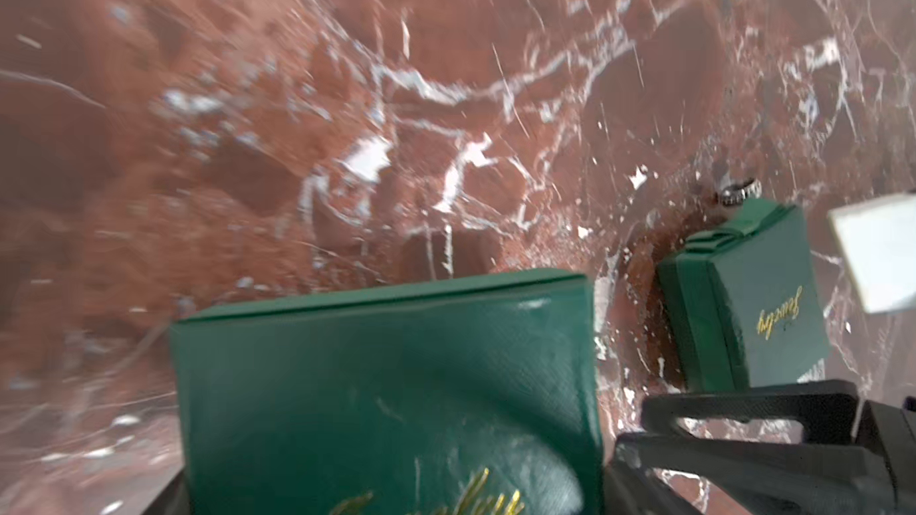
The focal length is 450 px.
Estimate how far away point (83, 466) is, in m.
0.142
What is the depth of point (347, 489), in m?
0.085
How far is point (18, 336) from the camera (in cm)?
13.6
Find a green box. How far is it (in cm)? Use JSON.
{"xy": [745, 314], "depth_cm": 22.7}
